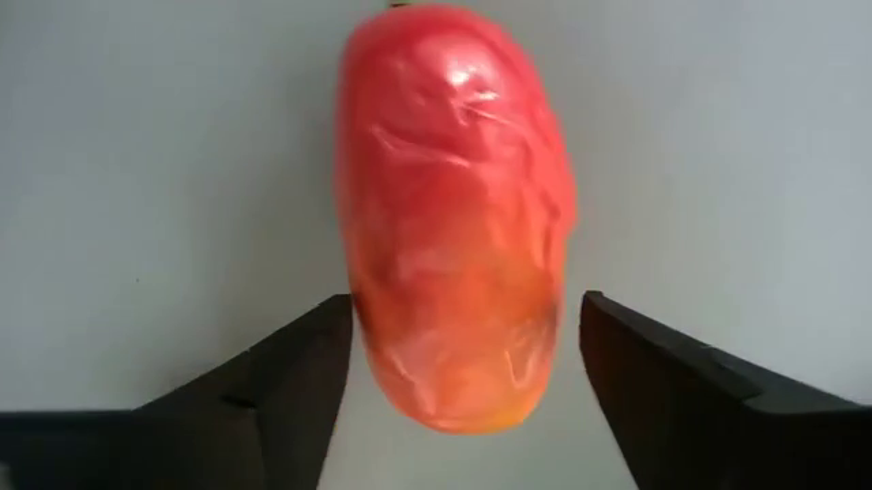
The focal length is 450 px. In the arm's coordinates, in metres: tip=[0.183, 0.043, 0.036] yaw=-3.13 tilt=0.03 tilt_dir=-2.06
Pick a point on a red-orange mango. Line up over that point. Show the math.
Red-orange mango: pixel (457, 218)
Going straight down, the gripper lands at: (476, 316)
Gap right in the picture ≈ -0.006 m
Gap up in the picture ≈ 0.026 m
Picture right, in the arm's axes = (cos(yaw), sin(yaw)) = (cos(-3.13), sin(-3.13)) = (-1.000, -0.012)
Picture up, in the arm's axes = (-sin(yaw), cos(yaw)) = (0.012, -1.000)
Move = gap right × picture right + gap up × picture up = -0.006 × (-1.000, -0.012) + 0.026 × (0.012, -1.000) = (0.006, -0.026) m
Target = tip + move = (0.183, 0.043) + (0.006, -0.026) = (0.189, 0.017) m
Distance to move = √(0.006² + (-0.026)²) = 0.027 m
Lined up to begin with (within 0.02 m)? 0.027 ≥ 0.02, so no
